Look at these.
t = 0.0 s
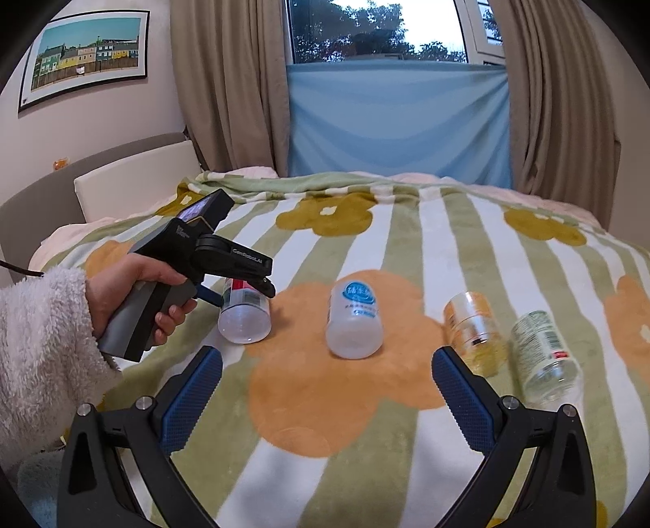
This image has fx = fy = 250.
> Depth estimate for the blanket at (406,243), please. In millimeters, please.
449
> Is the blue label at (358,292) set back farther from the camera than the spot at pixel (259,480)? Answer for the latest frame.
Yep.
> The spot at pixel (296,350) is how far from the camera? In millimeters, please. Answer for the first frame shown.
269
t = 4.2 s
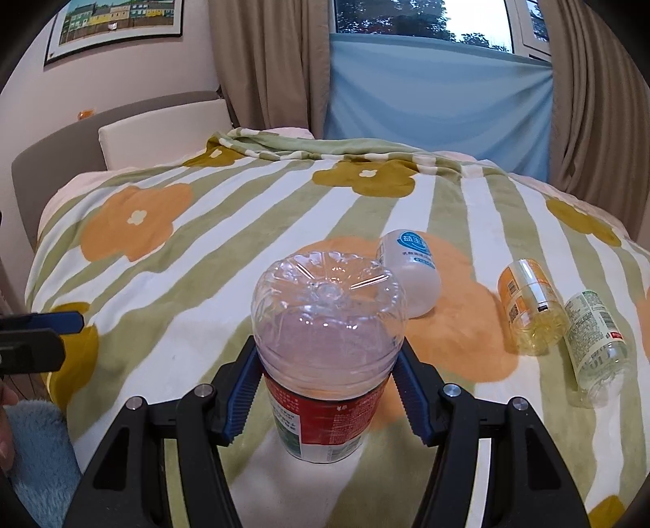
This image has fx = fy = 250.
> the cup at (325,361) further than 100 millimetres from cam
Nope.
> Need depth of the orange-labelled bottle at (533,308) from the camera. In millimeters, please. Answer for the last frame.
159
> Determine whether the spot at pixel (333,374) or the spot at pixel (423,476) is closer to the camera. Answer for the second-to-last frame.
spot at pixel (423,476)
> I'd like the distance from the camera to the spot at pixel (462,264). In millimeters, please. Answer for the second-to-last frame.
377
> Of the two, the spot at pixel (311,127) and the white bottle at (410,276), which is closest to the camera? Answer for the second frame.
white bottle at (410,276)
